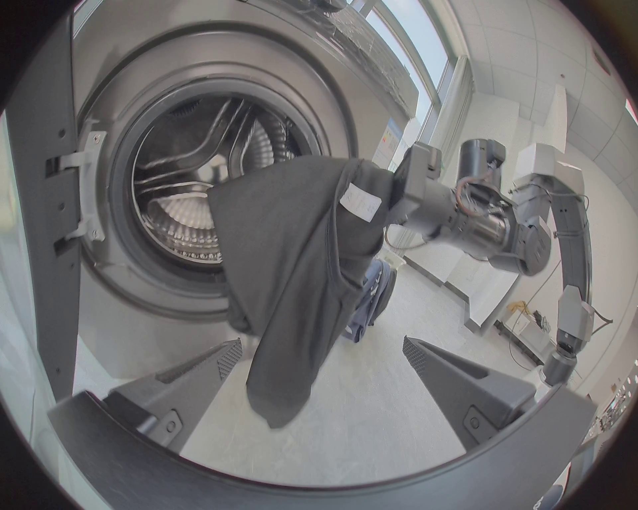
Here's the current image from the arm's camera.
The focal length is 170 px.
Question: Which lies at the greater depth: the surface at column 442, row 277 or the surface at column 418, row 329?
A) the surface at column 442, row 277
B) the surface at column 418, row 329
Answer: A) the surface at column 442, row 277

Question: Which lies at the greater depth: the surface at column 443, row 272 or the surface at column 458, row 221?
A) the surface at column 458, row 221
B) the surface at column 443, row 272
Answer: B) the surface at column 443, row 272

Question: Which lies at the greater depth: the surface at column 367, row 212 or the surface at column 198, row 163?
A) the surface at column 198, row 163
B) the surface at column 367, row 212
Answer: A) the surface at column 198, row 163

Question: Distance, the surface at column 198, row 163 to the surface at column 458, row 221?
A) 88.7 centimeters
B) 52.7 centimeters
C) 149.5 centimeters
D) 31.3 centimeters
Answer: B) 52.7 centimeters

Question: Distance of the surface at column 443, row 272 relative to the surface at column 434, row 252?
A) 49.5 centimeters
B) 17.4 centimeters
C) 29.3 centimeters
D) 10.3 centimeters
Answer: C) 29.3 centimeters

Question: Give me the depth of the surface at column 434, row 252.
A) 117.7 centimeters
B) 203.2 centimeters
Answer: B) 203.2 centimeters

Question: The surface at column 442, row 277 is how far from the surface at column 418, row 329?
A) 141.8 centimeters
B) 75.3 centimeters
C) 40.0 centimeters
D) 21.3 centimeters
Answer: A) 141.8 centimeters

